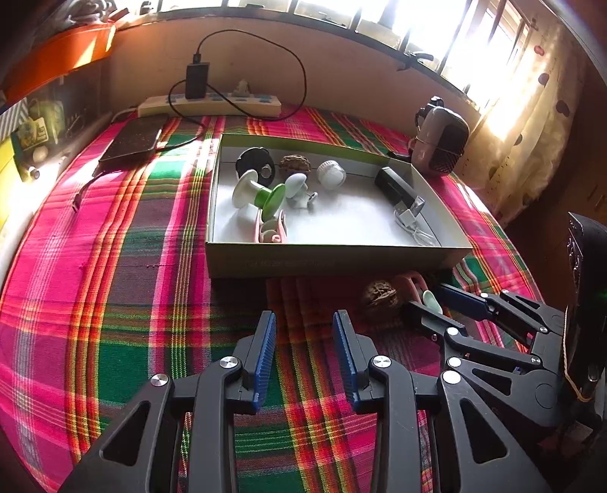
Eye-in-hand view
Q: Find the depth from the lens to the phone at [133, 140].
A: 0.208 meters.
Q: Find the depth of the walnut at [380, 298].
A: 0.144 meters.
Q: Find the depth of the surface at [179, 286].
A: 0.137 meters.
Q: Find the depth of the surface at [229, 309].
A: 0.137 meters.
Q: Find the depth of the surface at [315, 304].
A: 0.155 meters.
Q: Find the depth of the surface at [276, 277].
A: 0.159 meters.
